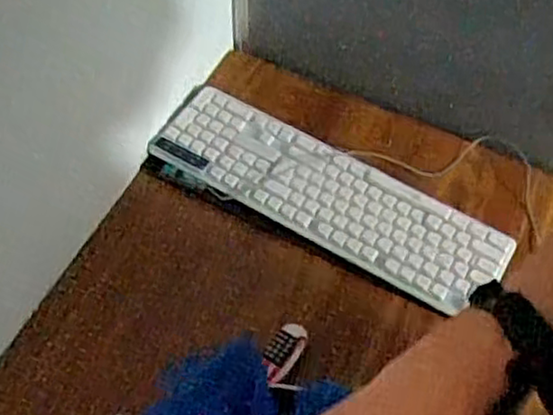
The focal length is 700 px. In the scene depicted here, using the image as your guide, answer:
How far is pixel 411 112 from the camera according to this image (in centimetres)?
87.6

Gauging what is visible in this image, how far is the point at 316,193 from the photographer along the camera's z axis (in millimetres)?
812

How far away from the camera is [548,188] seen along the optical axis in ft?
2.76

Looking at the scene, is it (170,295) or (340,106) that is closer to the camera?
(170,295)

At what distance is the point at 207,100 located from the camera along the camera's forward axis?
904 mm

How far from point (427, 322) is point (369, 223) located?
0.416 feet

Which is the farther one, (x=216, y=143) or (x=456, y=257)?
(x=216, y=143)

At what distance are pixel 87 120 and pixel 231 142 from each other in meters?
0.19

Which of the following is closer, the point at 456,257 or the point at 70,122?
the point at 456,257

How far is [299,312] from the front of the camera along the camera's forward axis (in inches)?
30.76

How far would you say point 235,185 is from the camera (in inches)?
32.42

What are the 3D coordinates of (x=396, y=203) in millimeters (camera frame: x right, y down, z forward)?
(138, -5, 801)

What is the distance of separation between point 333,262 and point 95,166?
35.8cm

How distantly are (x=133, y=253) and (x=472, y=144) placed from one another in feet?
1.42

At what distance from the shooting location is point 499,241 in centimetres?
77.9

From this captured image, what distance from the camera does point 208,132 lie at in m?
0.87

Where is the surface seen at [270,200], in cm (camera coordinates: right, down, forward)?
(-0.7, -0.8, 80.9)

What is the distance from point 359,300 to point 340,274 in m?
0.04

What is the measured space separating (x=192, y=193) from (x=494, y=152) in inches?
14.51

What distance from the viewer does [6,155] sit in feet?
2.89

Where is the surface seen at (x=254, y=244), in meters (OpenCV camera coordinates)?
(-0.025, 0.042, 0.804)
